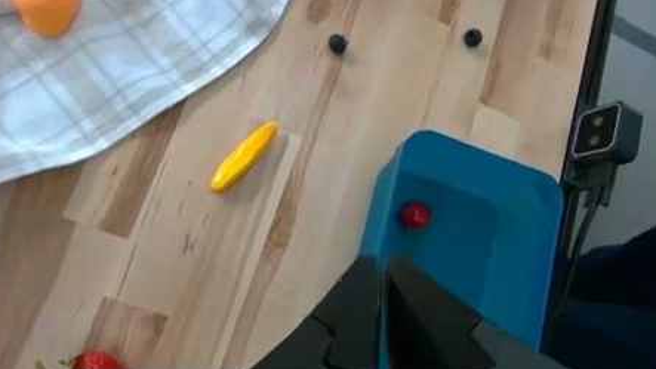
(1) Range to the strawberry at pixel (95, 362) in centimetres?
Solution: 30.3 centimeters, roughly.
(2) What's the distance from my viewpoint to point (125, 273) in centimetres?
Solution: I'd say 32.5 centimeters.
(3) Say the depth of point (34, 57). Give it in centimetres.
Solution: It's about 32.8 centimeters away.
